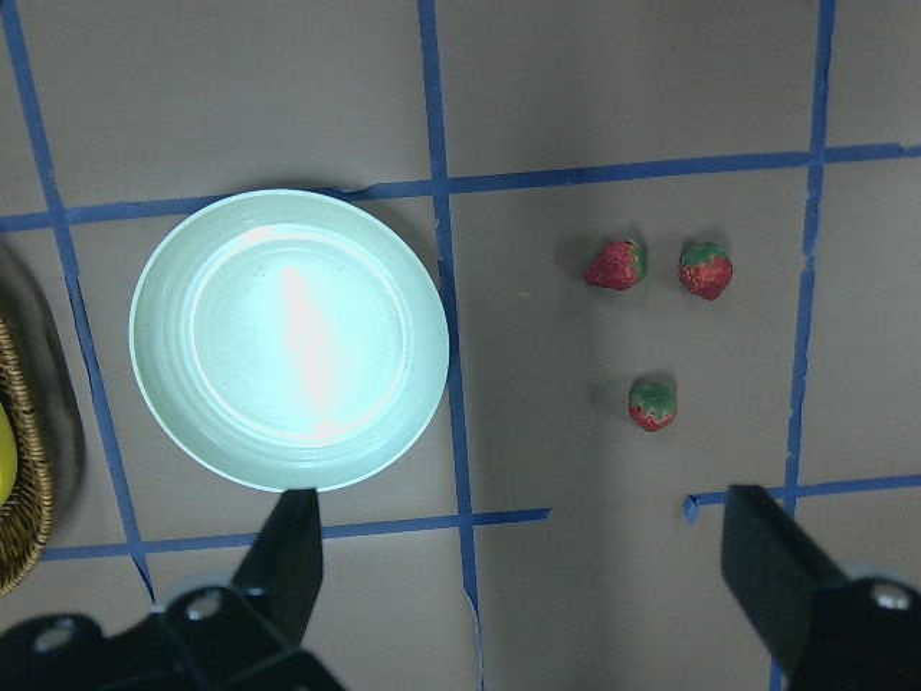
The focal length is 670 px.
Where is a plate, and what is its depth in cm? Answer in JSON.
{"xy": [288, 339], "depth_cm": 43.7}
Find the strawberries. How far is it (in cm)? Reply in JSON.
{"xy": [654, 405], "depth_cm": 44.0}
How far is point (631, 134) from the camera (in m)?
0.416
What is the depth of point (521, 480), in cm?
48.0
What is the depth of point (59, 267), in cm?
42.4
